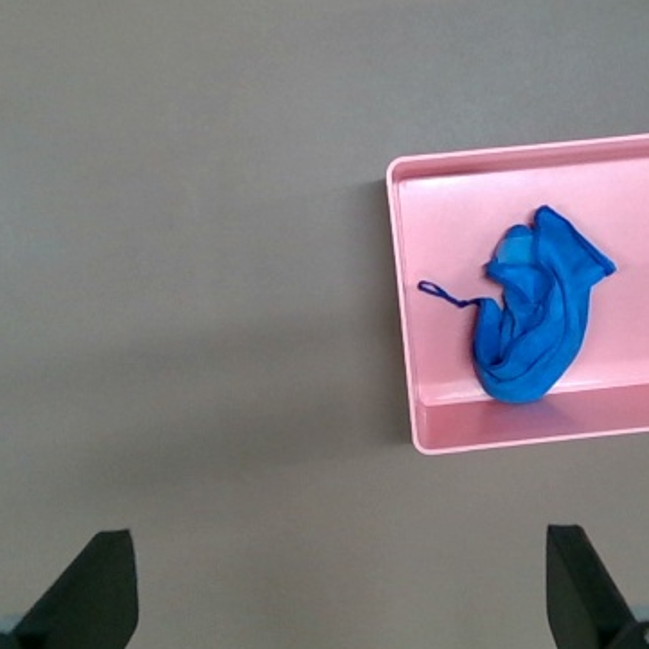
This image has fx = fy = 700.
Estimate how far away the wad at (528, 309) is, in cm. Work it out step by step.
Real size ≈ 15.1 cm
Edges: (471, 346), (609, 259)
Size in pixels = √((609 - 471)² + (346 - 259)²) = 163 px
Depth = focal length · real size / size in pixels = 700 · 15.1 / 163 = 64.8 cm
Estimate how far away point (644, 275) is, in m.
0.656
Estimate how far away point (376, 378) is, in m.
0.670
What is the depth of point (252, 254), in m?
0.653
